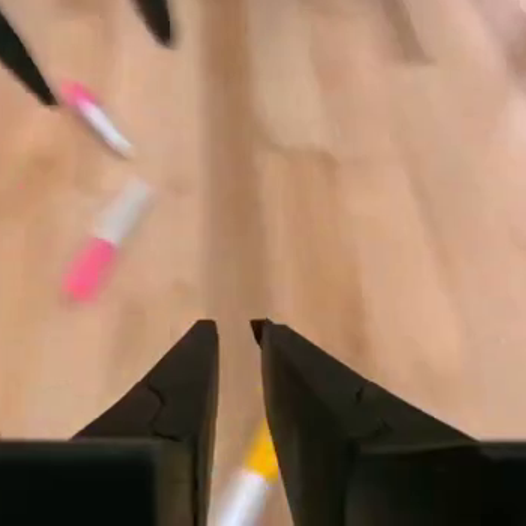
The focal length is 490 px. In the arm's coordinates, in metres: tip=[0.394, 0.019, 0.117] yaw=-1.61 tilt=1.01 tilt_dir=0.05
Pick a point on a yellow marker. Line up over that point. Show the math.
Yellow marker: at (245, 501)
Where the gripper would land: (264, 482)
Error right in the picture ≈ -0.009 m
Error up in the picture ≈ -0.007 m
Picture right, in the arm's axes = (cos(yaw), sin(yaw)) = (cos(-1.61), sin(-1.61)) = (-0.039, -0.999)
Picture up, in the arm's axes = (-sin(yaw), cos(yaw)) = (0.999, -0.039)
Move = error right · picture right + error up · picture up = -0.009 · (-0.039, -0.999) + (-0.007) · (0.999, -0.039) = (-0.007, 0.009) m
New position = tip + move = (0.394, 0.019) + (-0.007, 0.009) = (0.387, 0.028) m
Length of the move = √((-0.007)² + 0.009²) = 0.011 m
Already lined up (within 0.02 m)? 0.011 < 0.02, so yes
